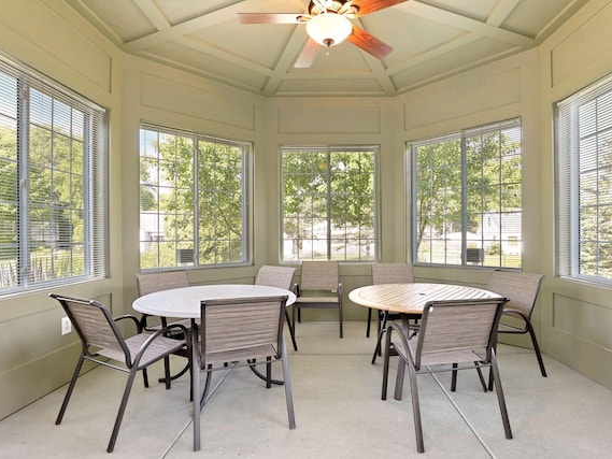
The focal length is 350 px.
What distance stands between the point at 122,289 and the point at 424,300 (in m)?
2.84

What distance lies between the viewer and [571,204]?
10.0 ft

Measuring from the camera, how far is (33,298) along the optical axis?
2505mm

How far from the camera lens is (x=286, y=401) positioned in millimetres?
2234

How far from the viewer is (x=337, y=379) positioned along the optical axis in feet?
8.98

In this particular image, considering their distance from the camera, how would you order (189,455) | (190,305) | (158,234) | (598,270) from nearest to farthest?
(189,455) → (190,305) → (598,270) → (158,234)

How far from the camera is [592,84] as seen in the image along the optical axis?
272 cm

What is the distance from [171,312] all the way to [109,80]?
2.46 meters

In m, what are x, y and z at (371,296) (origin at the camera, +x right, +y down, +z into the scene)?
(0.53, 0.53, 2.74)

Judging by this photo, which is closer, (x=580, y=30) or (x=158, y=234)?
(x=580, y=30)

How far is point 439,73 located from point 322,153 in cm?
169

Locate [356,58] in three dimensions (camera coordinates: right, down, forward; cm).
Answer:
(56, -187, 377)

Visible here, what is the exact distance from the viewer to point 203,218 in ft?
13.7

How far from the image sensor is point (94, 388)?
2.67 meters

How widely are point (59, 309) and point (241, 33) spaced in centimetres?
285

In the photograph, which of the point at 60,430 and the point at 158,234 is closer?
the point at 60,430

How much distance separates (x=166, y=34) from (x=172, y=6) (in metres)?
0.38

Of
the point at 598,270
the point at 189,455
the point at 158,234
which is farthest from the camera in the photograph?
the point at 158,234

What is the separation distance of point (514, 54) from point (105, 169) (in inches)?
165

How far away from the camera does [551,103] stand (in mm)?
3145

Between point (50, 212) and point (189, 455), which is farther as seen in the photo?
point (50, 212)

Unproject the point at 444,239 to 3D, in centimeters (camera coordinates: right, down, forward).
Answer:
(170, 12, 415)

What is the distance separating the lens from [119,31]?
3167 mm
